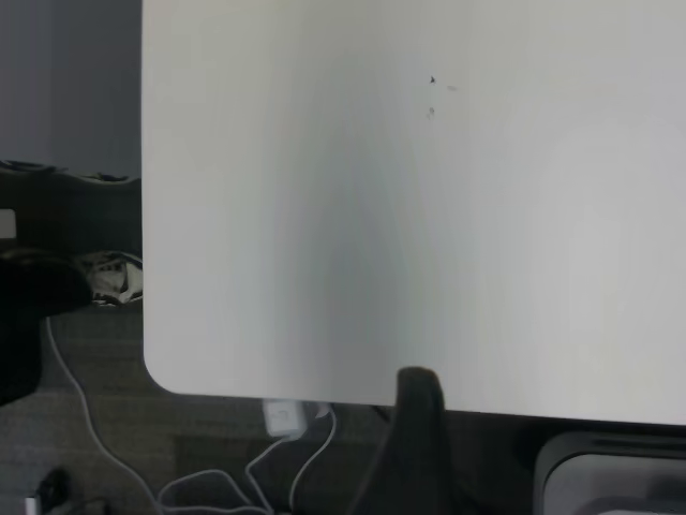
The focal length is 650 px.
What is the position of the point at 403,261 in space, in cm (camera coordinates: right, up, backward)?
(3.9, 0.3, -48.2)

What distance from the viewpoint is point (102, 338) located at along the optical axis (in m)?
1.559

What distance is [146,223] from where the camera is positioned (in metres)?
0.515

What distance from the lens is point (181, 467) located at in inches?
60.69

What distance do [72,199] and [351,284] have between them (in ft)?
3.427

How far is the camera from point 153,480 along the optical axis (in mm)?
1558

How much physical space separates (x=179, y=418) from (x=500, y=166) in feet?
4.112

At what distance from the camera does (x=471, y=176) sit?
18.54 inches

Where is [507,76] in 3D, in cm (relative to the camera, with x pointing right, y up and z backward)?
(11.0, 13.3, -46.4)

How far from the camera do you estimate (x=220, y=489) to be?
1.528m

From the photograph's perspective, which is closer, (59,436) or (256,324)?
(256,324)

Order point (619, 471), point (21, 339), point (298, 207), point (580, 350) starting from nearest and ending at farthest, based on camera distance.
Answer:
point (580, 350), point (298, 207), point (619, 471), point (21, 339)

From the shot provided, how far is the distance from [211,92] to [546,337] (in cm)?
30.6

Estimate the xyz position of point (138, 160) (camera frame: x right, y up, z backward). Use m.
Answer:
(-0.326, 0.162, -1.017)

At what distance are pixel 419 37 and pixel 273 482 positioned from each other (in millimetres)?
1244

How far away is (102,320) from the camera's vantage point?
155.6 centimetres

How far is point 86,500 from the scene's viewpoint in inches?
62.90

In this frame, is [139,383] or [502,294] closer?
[502,294]

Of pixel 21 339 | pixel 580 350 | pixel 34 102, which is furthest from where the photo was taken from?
pixel 21 339

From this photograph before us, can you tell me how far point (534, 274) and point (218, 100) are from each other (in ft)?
0.878

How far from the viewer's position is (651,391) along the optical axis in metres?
0.456

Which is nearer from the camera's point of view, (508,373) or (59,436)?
(508,373)

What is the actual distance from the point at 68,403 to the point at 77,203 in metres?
0.527
